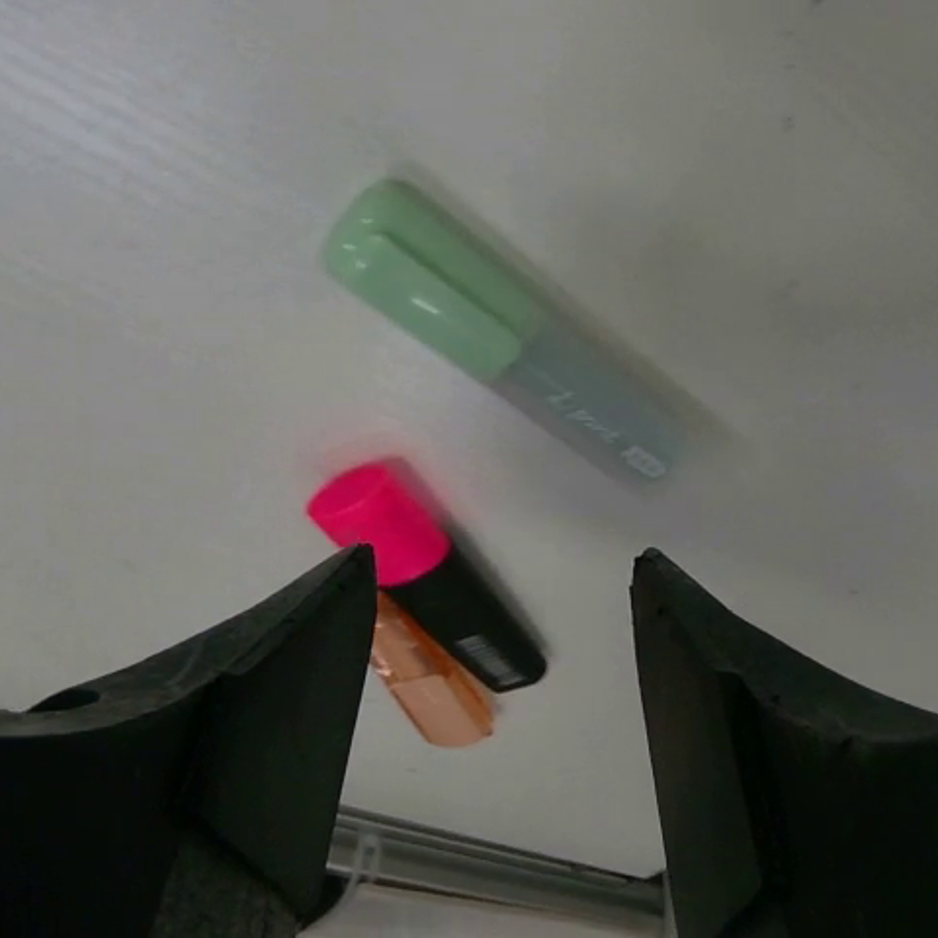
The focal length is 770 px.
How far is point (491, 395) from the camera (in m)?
0.192
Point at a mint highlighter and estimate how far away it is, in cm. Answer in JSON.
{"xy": [399, 253], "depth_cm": 15.5}
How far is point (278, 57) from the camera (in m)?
0.140
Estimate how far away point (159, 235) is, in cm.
16.2
